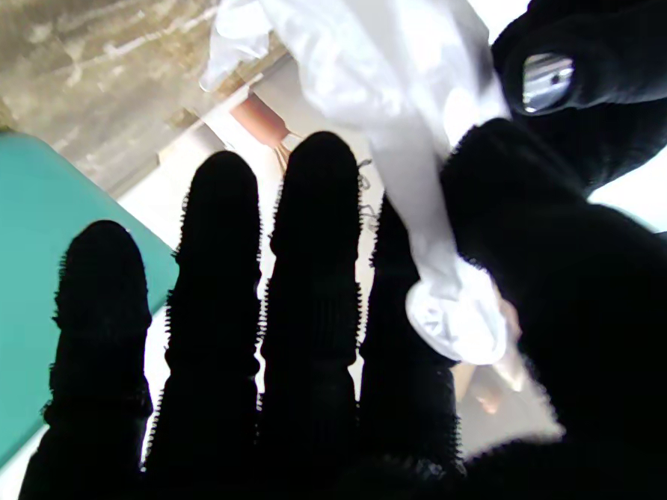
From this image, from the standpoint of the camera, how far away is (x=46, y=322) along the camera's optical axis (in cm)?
20.6

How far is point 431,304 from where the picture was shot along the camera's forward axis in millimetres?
101

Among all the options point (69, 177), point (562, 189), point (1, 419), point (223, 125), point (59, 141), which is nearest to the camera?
point (562, 189)

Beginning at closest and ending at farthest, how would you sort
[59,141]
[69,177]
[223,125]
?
[69,177], [59,141], [223,125]

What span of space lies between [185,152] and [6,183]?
0.46 m

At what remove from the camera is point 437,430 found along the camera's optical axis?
95 mm

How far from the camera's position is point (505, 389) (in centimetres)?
86.4

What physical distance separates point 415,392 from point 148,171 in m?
0.58

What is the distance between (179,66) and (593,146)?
0.35 metres

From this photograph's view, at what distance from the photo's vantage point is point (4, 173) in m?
0.22

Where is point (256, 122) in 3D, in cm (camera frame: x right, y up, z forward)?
(-14.2, 23.3, 73.9)

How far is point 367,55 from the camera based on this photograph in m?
0.09

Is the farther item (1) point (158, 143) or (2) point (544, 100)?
(1) point (158, 143)

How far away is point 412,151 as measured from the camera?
0.09 m

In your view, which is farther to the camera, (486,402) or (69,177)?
(486,402)

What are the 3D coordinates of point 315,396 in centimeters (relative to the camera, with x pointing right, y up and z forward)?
(-0.4, -3.4, 9.4)

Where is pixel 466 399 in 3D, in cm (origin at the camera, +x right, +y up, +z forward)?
(25.1, -28.5, 79.7)

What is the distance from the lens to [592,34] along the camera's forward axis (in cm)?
11.0

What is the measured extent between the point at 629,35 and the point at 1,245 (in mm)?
279

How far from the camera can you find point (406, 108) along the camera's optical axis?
9.1cm

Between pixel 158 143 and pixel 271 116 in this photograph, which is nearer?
pixel 158 143

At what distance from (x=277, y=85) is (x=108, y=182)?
1.392 feet

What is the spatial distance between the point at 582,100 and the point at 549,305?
0.08m
